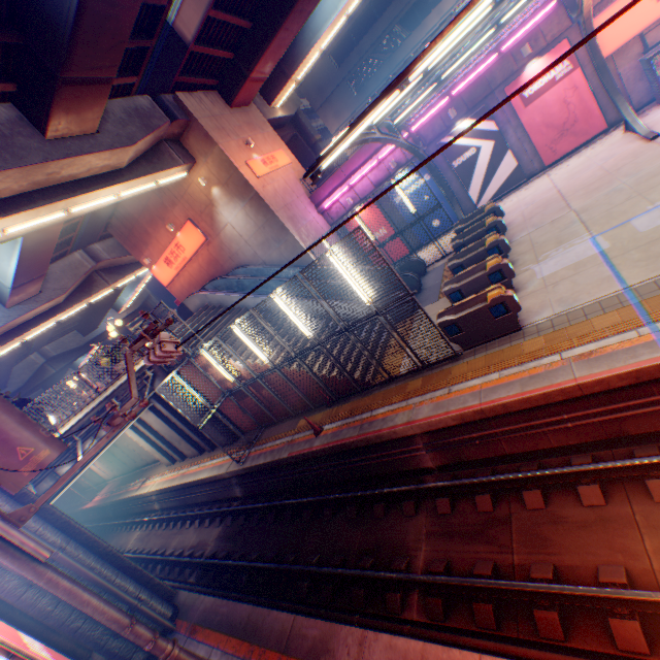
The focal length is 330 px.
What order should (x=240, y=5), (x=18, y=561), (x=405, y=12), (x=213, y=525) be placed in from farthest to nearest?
(x=405, y=12), (x=240, y=5), (x=213, y=525), (x=18, y=561)

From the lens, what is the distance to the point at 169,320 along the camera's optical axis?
266 inches

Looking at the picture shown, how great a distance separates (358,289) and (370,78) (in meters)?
36.2

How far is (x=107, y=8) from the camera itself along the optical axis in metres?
9.43

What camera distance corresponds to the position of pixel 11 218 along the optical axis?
11344mm

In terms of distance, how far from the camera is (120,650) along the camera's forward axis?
8492 millimetres

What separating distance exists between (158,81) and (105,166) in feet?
21.5

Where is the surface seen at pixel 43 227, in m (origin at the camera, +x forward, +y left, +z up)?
(13.16, 11.41, 4.09)

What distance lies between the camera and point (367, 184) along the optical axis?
20.3 metres

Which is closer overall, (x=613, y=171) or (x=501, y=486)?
(x=501, y=486)

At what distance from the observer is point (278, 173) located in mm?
20781

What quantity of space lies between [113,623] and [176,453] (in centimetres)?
1790

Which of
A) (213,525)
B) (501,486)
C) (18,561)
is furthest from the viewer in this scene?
(213,525)

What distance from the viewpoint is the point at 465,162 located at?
58.4 ft

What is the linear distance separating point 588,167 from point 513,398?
12682mm

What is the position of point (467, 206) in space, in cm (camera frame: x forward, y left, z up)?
(1912, -798, 714)

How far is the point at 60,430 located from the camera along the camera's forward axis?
12.4 metres

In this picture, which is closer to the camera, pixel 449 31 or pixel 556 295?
pixel 449 31

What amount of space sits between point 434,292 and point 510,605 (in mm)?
11240

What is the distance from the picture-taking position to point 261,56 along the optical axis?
17.7 m

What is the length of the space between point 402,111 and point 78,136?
42.6 feet

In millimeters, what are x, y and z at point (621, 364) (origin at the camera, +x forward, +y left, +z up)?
(6312, -5573, -661)

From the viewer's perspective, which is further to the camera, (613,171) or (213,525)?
(213,525)
